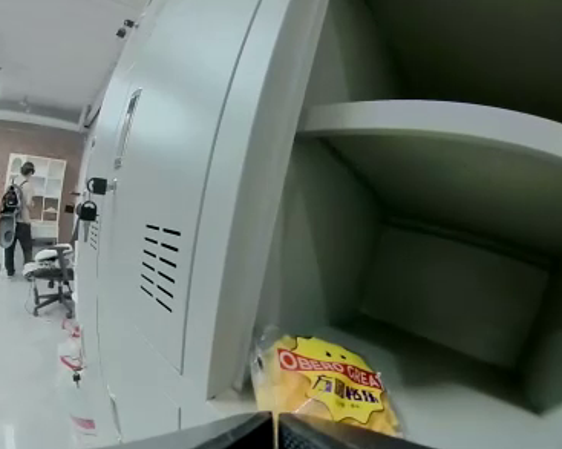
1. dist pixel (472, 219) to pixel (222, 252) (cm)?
around 33.4 cm
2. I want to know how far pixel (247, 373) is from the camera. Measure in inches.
around 5.1 in
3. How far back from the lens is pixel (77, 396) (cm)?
around 54.5 cm
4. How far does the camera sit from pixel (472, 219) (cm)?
around 27.5 cm
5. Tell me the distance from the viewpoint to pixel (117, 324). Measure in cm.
around 22.5 cm
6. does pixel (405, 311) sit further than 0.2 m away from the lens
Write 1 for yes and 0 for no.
1
